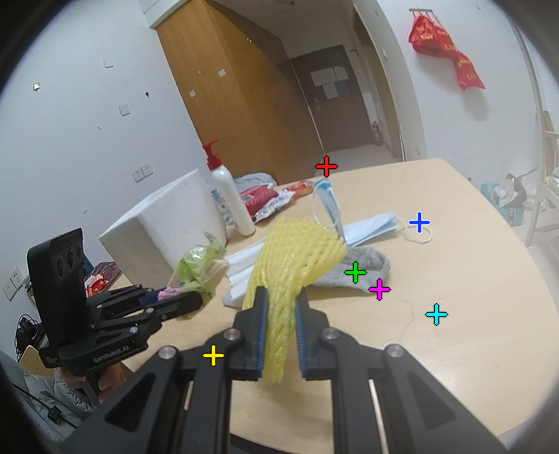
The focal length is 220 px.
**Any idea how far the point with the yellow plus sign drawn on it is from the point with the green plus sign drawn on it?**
20.7 centimeters.

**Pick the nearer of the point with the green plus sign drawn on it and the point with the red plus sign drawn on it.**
The point with the green plus sign drawn on it.

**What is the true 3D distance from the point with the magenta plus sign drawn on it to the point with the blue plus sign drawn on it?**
14.2 centimeters.

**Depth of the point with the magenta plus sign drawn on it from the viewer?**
21.4 centimeters.

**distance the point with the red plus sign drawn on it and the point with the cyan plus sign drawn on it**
334.7 centimeters.

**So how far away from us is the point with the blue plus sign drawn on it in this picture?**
27.3 centimeters.

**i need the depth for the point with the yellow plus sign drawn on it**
6.4 centimeters.

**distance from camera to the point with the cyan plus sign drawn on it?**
15.5 centimeters.

